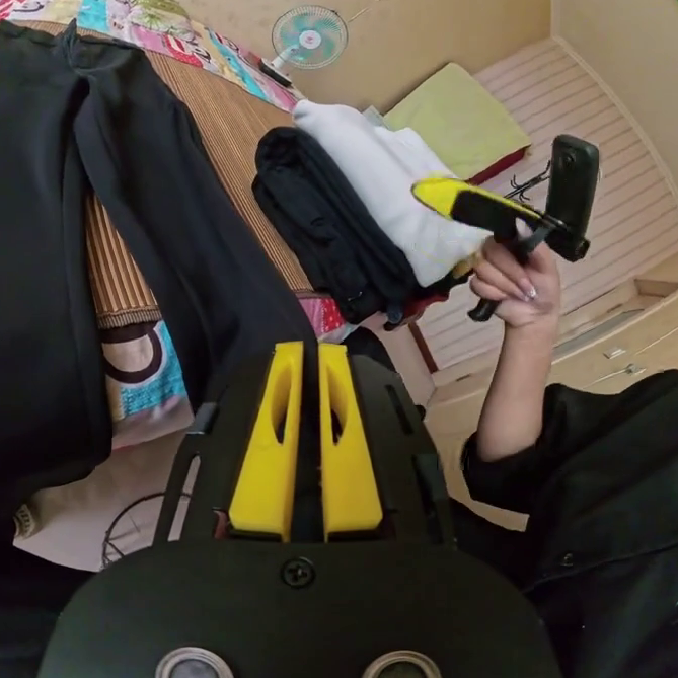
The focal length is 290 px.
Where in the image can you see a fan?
(309, 36)

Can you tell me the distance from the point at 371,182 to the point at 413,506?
0.51 metres

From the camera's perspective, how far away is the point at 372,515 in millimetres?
62

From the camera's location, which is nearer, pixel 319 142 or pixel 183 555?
pixel 183 555

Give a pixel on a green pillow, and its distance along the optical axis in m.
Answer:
(453, 117), 1.922 m

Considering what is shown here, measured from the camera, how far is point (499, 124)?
1.80 meters

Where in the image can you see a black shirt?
[630,481]

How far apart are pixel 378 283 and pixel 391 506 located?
50.3cm

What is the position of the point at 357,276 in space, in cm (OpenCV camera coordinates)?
(3.6, -12.2, 55.1)

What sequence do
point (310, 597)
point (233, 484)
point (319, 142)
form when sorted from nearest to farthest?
point (310, 597) → point (233, 484) → point (319, 142)

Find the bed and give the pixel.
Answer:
(125, 259)

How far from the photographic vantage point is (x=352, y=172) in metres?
0.46

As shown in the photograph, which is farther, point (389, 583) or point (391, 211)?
point (391, 211)

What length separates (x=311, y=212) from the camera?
50.4 cm

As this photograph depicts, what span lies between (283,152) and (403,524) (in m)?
0.60

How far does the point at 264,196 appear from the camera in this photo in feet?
1.70

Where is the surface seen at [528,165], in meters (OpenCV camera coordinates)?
(1.747, -1.561, 2.022)

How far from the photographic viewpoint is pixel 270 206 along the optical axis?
51.9 centimetres

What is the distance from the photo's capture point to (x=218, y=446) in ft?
0.24

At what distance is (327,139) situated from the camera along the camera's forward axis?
17.81 inches

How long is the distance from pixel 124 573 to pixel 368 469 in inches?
2.54
